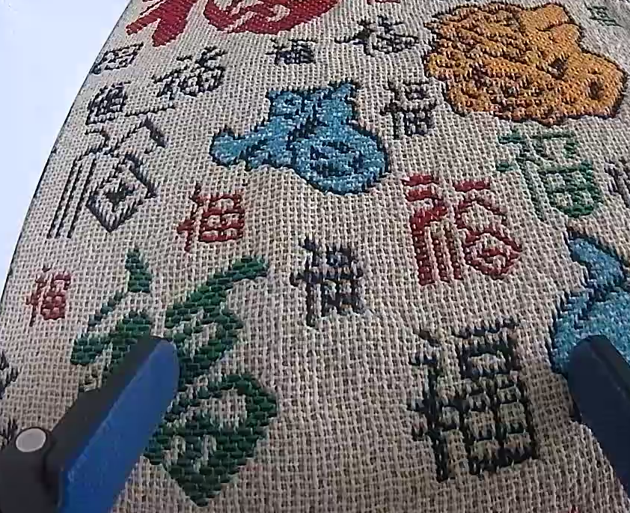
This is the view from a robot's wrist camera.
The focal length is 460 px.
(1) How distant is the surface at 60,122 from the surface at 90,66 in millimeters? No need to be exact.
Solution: 41 millimetres
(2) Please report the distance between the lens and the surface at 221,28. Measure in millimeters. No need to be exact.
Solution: 197 millimetres
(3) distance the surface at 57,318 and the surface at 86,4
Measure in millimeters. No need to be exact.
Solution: 149 millimetres
